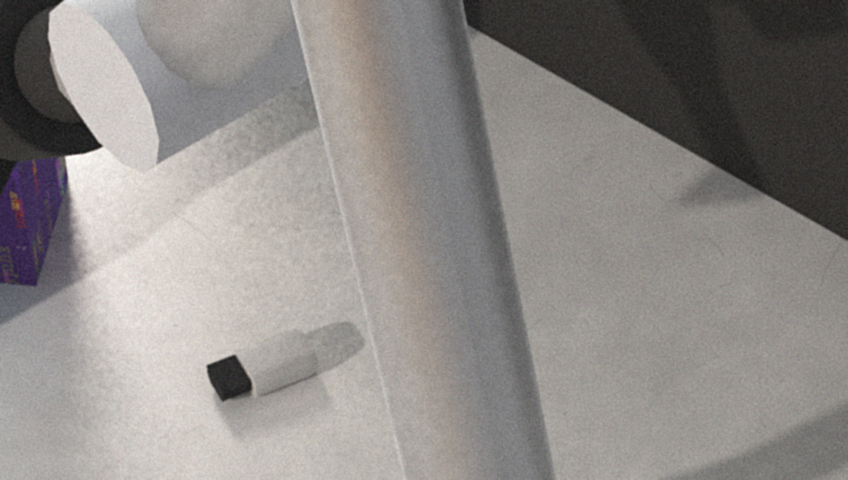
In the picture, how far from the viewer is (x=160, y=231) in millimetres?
1685

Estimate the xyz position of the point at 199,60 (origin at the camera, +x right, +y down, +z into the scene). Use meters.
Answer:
(-0.086, -0.069, 1.105)

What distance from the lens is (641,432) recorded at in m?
1.58

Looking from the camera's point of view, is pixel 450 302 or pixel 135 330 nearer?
pixel 450 302

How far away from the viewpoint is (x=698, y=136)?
5.617 feet

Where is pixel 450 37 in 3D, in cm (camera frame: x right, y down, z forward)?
(0.9, -7.0, 99.4)

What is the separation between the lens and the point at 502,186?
1.71 m

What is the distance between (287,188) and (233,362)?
0.15m

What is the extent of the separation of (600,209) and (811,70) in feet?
0.53

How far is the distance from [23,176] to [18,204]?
0.02 metres

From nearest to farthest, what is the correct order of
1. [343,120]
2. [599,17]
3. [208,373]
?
1. [343,120]
2. [208,373]
3. [599,17]

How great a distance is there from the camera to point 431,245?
102.9cm

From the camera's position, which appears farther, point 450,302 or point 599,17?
point 599,17

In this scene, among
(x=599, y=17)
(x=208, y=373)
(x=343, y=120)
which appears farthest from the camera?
(x=599, y=17)

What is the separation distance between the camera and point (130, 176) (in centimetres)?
171.6

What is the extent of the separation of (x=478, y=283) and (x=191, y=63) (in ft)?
0.50

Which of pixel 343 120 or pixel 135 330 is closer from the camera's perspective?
pixel 343 120

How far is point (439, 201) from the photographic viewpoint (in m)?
1.02

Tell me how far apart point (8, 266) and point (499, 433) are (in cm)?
62.5

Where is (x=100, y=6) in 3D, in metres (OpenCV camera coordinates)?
(-0.127, -0.091, 1.128)

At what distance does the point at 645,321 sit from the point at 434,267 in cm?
61.3

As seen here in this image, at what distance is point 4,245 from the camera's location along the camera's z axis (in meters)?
1.63

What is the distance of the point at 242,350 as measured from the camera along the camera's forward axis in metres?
1.60
